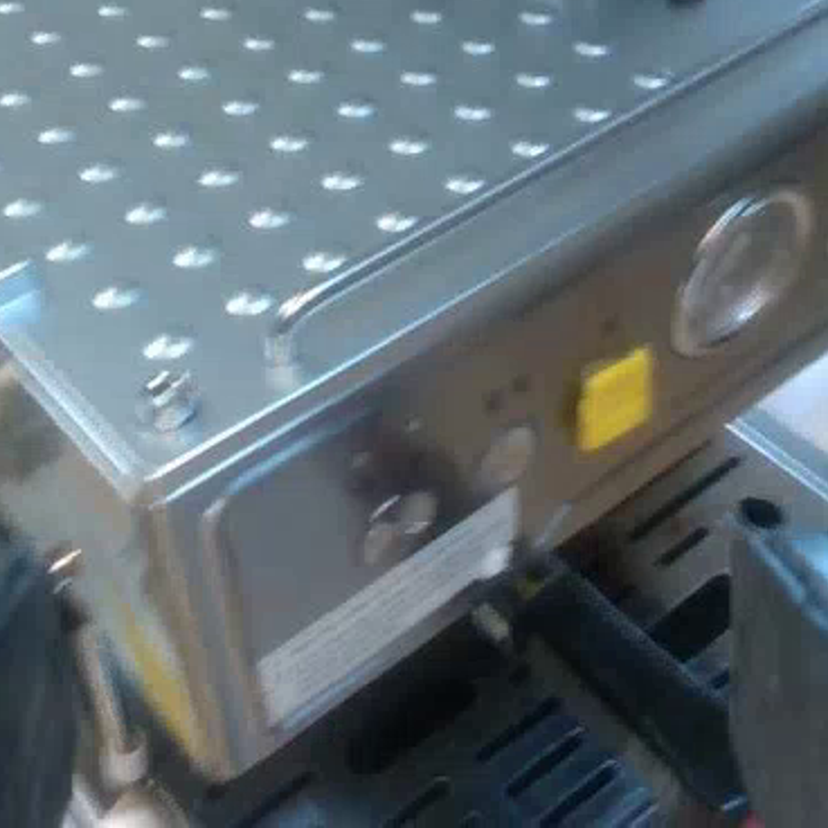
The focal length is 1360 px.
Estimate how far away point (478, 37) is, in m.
0.31
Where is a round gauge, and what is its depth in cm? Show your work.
Location: (745, 268)
Edge pixels: (690, 354), (792, 189)
Size in pixels = sqrt((792 - 690)^2 + (354 - 189)^2) = 194 px
Physical size ≈ 4.4 cm
Distance from the camera = focal length * physical size / size in pixels = 1360 * 4.4 / 194 = 30.8 cm
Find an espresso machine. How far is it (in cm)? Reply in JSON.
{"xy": [289, 199], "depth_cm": 27.3}
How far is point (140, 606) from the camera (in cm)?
26.4
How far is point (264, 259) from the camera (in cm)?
26.1
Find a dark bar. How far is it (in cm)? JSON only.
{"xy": [615, 660], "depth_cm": 48.6}
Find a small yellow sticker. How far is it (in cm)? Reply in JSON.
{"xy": [615, 399], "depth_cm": 30.5}
